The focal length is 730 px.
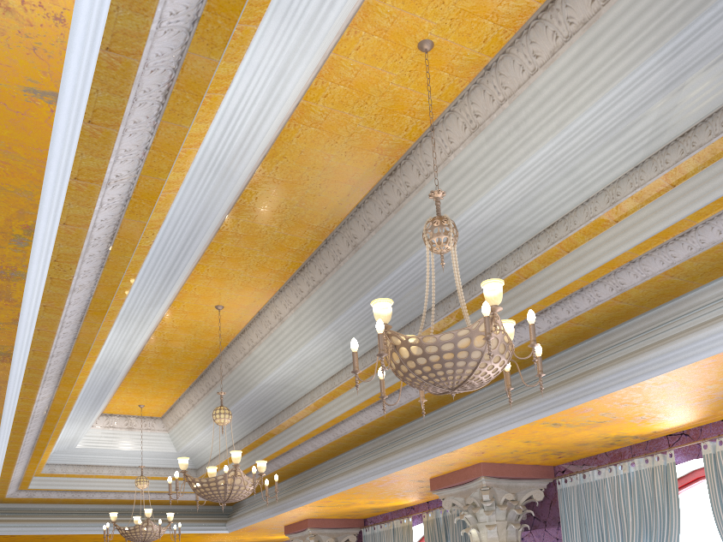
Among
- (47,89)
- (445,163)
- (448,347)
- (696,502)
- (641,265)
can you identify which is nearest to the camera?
(47,89)

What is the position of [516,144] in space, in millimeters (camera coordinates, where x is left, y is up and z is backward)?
(-970, 752, -4952)

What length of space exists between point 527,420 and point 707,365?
5.50ft

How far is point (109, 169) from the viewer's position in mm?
3637

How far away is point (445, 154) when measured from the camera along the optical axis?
541cm

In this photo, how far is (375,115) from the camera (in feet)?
17.4

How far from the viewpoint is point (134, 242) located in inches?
175

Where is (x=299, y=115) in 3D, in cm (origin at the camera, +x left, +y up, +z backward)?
(40, 96, -527)

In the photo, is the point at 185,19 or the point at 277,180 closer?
the point at 185,19

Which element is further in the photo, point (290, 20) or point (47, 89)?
point (290, 20)

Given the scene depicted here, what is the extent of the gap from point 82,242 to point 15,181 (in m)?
1.59

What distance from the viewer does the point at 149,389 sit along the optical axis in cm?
1031

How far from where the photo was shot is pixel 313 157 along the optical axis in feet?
18.7

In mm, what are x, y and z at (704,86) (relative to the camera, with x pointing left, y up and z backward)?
(-1814, 932, -4260)

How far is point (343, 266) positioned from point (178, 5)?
393 centimetres

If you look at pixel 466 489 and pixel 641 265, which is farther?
pixel 466 489

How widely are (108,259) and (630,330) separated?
12.4 ft

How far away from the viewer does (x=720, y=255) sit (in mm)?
4754

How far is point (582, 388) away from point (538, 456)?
2.29 meters

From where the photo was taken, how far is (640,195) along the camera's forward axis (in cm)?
468

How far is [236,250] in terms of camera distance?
270 inches

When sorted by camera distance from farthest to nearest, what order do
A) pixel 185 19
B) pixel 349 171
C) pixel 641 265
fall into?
pixel 349 171
pixel 641 265
pixel 185 19

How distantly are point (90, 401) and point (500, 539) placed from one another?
523cm
